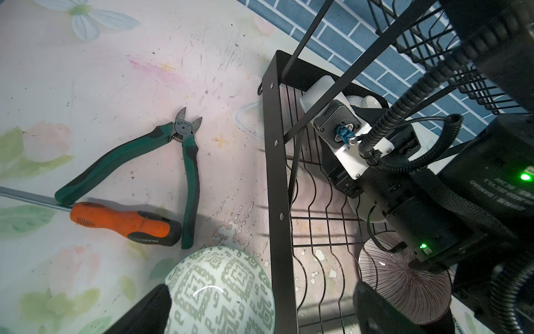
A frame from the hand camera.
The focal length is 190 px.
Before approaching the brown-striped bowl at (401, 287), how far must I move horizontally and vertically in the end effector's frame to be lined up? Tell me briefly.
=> You'd move 0.225 m right and 0.180 m down.
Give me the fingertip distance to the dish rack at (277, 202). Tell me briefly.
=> Approximately 0.150 m.
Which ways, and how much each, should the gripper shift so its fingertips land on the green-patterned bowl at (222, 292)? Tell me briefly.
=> Roughly 0.043 m left, 0.123 m down and 0.085 m forward.
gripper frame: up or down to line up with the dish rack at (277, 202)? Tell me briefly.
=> Go down.
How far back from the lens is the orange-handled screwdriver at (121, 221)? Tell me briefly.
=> Estimated at 0.189 m.
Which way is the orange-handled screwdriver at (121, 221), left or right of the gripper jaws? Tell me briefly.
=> left
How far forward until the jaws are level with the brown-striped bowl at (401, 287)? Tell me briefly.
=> Approximately 0.130 m.
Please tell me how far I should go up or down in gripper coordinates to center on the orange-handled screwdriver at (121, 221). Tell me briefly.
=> Shift 0.029 m down.
